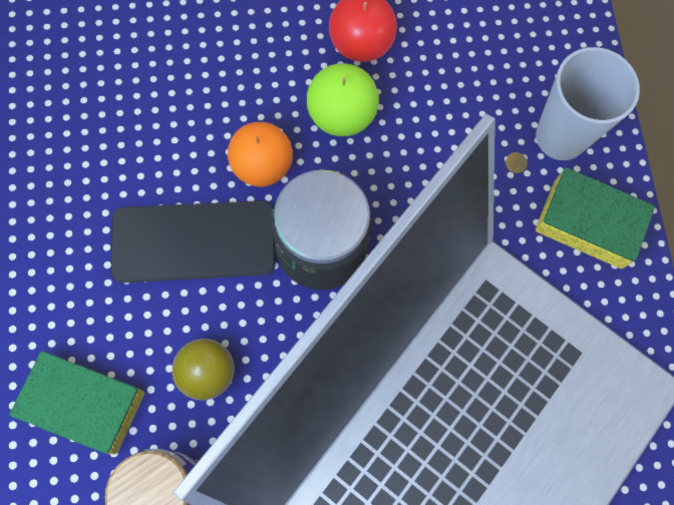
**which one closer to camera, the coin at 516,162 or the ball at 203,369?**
Of the coin at 516,162 and the ball at 203,369, the one in front from the camera's view is the ball.

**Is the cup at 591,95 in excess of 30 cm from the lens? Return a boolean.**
true

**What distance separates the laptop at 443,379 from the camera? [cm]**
From the viewpoint of this photo, the laptop at 443,379 is 71.1 cm away.

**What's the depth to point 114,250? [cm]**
Point 114,250 is at a depth of 74.2 cm.

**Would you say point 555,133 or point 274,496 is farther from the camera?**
Between point 274,496 and point 555,133, the one that lies farther from the camera is point 555,133.

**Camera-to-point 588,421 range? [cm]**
Looking through the camera, point 588,421 is about 70.5 cm away.

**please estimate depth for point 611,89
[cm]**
Point 611,89 is at a depth of 72.9 cm.

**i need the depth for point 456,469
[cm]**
Point 456,469 sits 69.0 cm from the camera.

